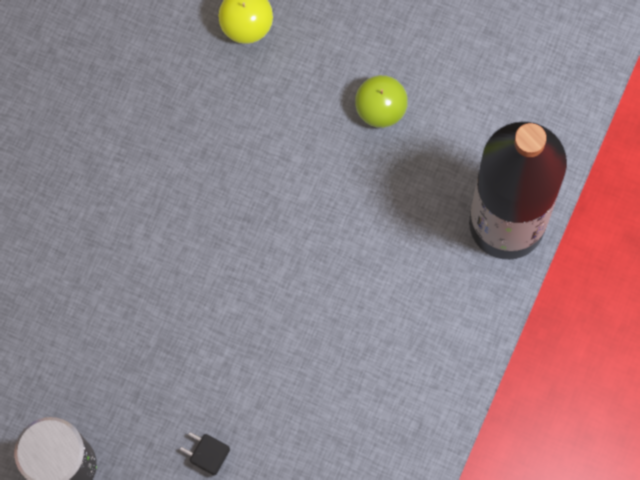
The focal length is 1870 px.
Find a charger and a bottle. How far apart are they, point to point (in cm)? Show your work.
Charger: pixel (208, 453), depth ≈ 208.0 cm
Bottle: pixel (516, 189), depth ≈ 191.0 cm
Gap in the image plane ≈ 43.4 cm
Depth gap = 208.0 - 191.0 = 17.0 cm
Distance = √(gap in the image plane² + depth gap²) = √(43.4² + 17.0²) = 46.6 cm
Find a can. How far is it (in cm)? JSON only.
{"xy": [54, 452], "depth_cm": 198.8}
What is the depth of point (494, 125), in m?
2.189
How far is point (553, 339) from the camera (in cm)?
283.0
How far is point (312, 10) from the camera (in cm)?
223.2
